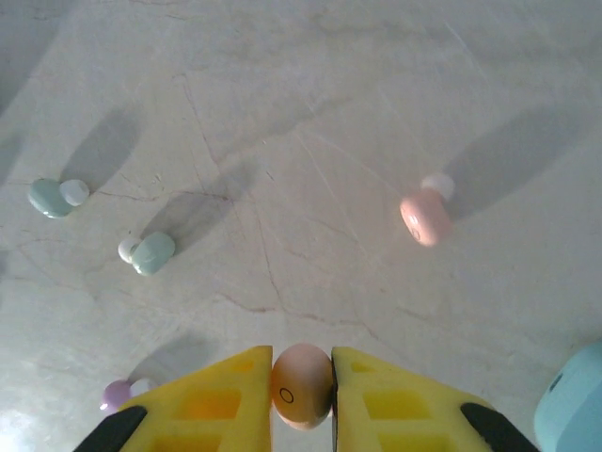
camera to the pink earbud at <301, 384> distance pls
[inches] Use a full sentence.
The z-distance from the camera to the pink earbud at <301, 384> is 3.2 inches.
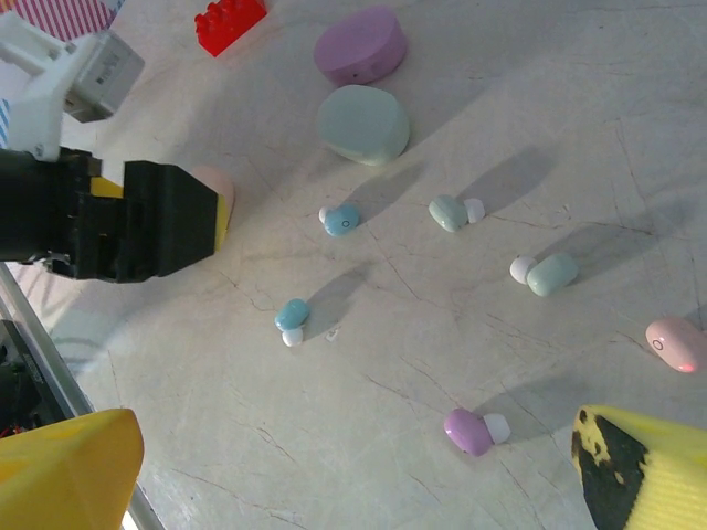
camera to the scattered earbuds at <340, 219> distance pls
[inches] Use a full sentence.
The z-distance from the camera to the scattered earbuds at <340, 219> is 10.0 inches.
